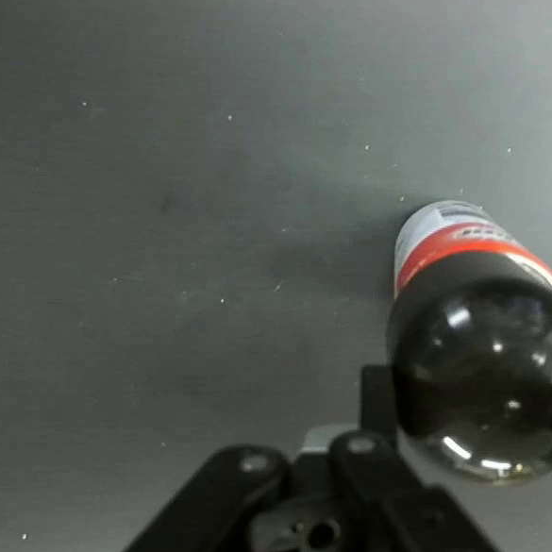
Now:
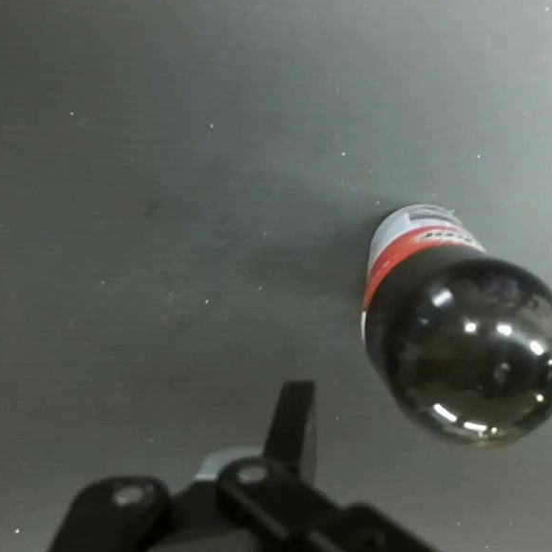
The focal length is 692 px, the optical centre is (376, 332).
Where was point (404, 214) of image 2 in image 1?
[434, 210]
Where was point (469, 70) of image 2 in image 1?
[500, 59]
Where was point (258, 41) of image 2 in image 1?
[279, 27]
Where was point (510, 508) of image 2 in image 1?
[536, 519]
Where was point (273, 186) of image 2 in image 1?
[292, 180]
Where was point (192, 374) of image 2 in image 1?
[207, 375]
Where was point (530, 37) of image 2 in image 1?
out of view
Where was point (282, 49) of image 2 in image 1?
[304, 37]
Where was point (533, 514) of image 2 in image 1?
out of view
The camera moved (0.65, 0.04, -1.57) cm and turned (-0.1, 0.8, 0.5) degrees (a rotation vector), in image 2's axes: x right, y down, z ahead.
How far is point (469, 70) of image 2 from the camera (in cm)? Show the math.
Match in image 1: (500, 59)
Lens distortion: small
With the camera's turn undone = (500, 59) rotated by (0.1, -0.8, -0.5) degrees = (488, 57)
Parallax in x = 488 - 469 = 19 px
Pixels from centre = 488 - 376 = 112 px
Depth = (focal length × move right - pixels from centre × move ahead) / parallax = (692 × 0.65 - 112 × (-1.57)) / 19 = (449.8 - (-175.84)) / 19 = 625.64 / 19 = 32.9 cm
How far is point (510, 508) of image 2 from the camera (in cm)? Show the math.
Match in image 1: (536, 519)
Lens distortion: small
With the camera's turn undone = (536, 519) rotated by (0.1, -0.8, -0.5) degrees = (527, 516)
Parallax in x = 527 - 510 = 17 px
Pixels from centre = 527 - 376 = 151 px
Depth = (focal length × move right - pixels from centre × move ahead) / parallax = (692 × 0.65 - 151 × (-1.57)) / 17 = (449.8 - (-237.07)) / 17 = 686.87 / 17 = 40.4 cm
